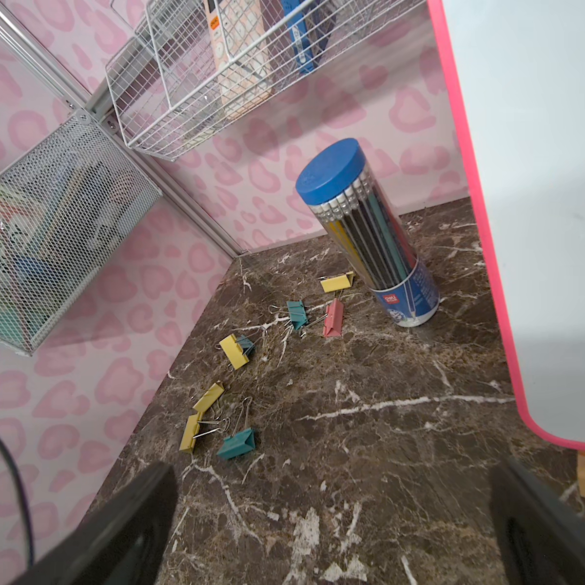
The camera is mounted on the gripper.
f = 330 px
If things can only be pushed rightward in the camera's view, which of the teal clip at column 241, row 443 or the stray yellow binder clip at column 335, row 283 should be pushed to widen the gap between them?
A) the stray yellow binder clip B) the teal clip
A
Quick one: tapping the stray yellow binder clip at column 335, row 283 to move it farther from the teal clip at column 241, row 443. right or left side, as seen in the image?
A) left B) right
A
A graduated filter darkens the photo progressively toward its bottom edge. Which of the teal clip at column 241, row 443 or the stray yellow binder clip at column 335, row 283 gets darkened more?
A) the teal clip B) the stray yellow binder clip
A
